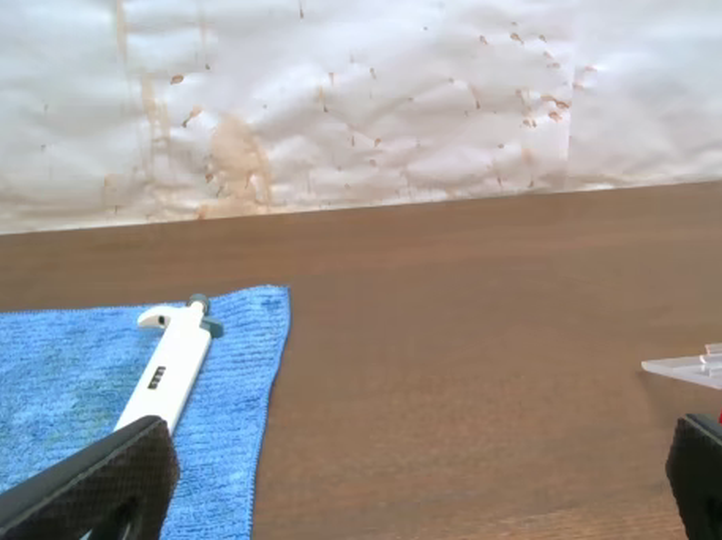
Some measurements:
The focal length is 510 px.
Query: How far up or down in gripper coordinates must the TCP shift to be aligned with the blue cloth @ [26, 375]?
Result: down: 16.8 centimeters
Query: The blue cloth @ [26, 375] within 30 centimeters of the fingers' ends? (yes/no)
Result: no
